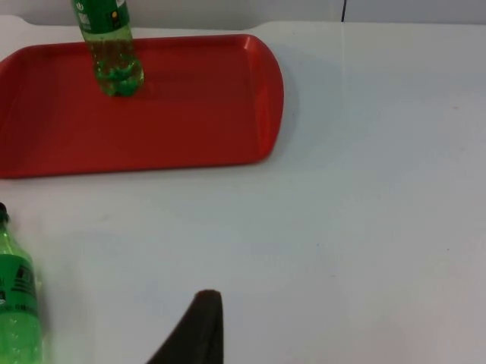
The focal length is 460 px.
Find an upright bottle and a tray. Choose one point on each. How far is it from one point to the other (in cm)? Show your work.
Upright bottle: pixel (110, 53), depth ≈ 57.1 cm
Tray: pixel (190, 114), depth ≈ 59.0 cm
Gap in the image plane ≈ 11.8 cm
Depth gap = 59.0 - 57.1 = 1.9 cm
Straight-line distance = sqrt(gap in the image plane^2 + depth gap^2) = sqrt(11.8^2 + 1.9^2) = 12.0 cm
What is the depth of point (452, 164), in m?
0.52
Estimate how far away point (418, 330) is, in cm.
40.2
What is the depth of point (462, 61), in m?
0.64
